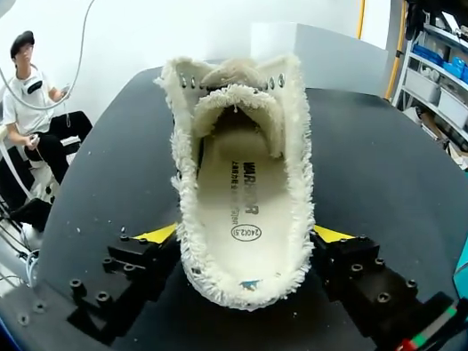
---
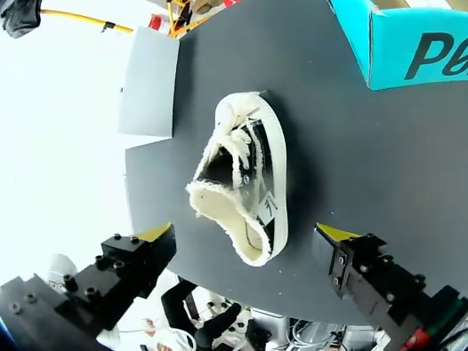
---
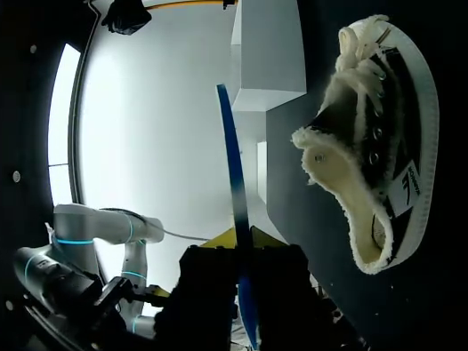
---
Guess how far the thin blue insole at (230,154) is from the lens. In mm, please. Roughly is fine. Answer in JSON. {"value_mm": 103}
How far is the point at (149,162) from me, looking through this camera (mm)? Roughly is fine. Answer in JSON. {"value_mm": 1468}
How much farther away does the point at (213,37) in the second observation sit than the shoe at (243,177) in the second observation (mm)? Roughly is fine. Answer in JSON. {"value_mm": 128}
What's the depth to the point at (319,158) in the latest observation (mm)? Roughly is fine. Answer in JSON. {"value_mm": 164}
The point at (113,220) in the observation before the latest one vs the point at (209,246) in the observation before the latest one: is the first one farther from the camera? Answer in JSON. {"value": true}
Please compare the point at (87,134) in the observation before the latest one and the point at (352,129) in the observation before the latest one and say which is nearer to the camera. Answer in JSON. {"value": "point at (352,129) in the observation before the latest one"}
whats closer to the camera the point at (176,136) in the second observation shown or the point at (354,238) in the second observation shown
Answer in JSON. {"value": "point at (354,238) in the second observation shown"}
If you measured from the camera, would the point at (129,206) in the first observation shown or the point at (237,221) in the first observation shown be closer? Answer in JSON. {"value": "point at (237,221) in the first observation shown"}
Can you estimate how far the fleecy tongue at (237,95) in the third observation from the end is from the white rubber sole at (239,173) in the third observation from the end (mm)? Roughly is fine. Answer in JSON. {"value_mm": 57}
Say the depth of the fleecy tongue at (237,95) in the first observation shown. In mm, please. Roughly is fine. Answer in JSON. {"value_mm": 104}
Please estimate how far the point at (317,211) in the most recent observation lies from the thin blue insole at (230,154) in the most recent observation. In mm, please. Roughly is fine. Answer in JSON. {"value_mm": 292}
